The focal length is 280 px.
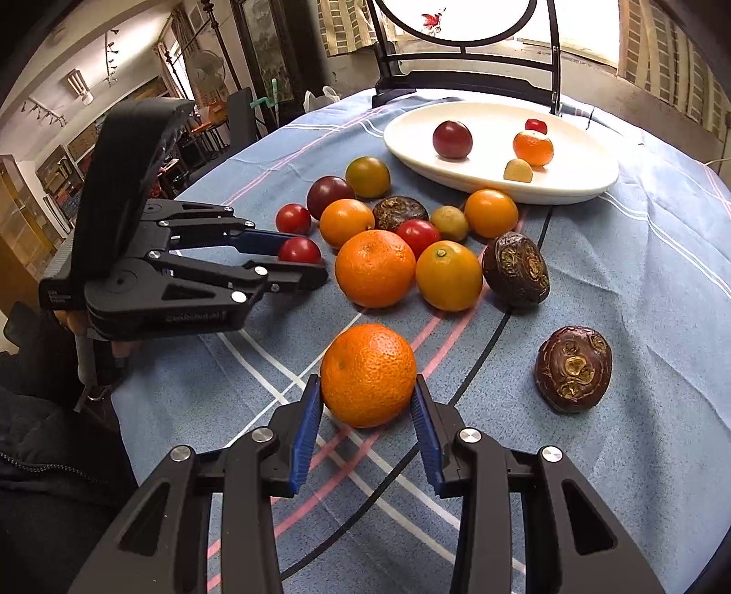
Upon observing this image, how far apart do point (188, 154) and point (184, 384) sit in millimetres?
4323

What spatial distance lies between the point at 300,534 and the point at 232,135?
233.6 cm

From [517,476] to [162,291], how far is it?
15.1 cm

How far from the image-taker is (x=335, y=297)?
17.6 centimetres

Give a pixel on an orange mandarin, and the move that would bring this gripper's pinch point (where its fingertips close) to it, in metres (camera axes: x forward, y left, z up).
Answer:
[368, 374], offset (-0.025, 0.001, 0.013)

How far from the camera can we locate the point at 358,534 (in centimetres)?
9.2

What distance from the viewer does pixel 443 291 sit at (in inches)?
5.31

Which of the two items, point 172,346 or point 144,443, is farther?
point 172,346

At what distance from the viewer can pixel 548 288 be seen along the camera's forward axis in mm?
133

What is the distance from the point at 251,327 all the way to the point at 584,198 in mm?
263

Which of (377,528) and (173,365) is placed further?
(173,365)

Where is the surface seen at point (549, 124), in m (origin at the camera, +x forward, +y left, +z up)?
(0.246, -0.237, 0.243)

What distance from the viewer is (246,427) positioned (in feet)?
0.43

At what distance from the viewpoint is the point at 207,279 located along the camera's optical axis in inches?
4.94

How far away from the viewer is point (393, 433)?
120mm

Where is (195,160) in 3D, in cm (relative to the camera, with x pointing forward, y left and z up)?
(300.9, 242.6, 212.8)

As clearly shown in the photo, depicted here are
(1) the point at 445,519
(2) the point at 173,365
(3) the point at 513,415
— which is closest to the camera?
(1) the point at 445,519

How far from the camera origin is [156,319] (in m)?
0.10
